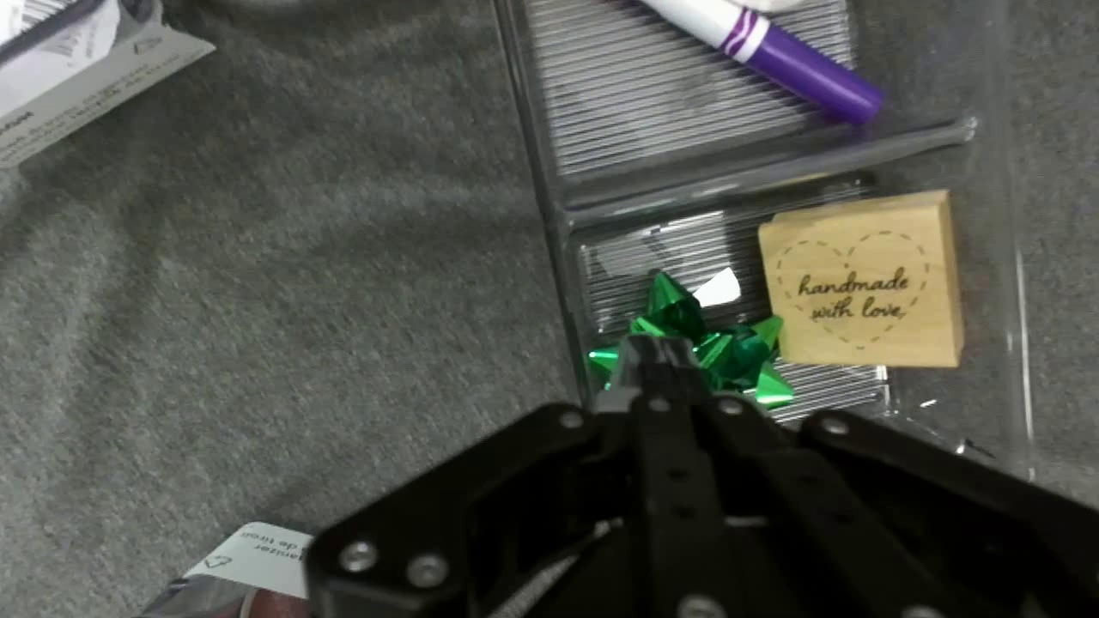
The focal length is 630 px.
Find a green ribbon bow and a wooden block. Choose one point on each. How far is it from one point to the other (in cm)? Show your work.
Green ribbon bow: pixel (742, 356), depth ≈ 20.8 cm
Wooden block: pixel (863, 288), depth ≈ 19.6 cm
Difference in the image plane ≈ 4.0 cm
Depth difference = 20.8 - 19.6 = 1.2 cm
Distance = √(difference in the image plane² + depth difference²) = √(4.0² + 1.2²) = 4.2 cm
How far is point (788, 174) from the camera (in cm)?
22.3
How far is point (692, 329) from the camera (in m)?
0.222
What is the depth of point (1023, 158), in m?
0.231
